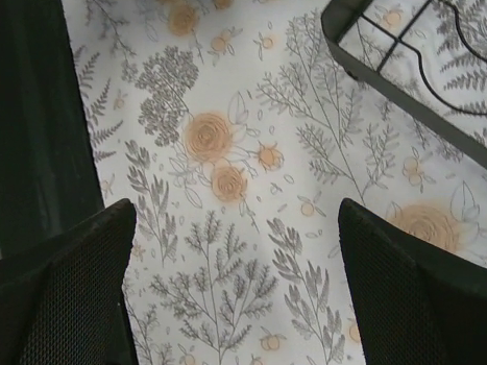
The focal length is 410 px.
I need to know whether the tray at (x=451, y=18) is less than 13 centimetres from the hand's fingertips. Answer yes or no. no
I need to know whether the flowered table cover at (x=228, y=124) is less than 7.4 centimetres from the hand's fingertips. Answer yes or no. no
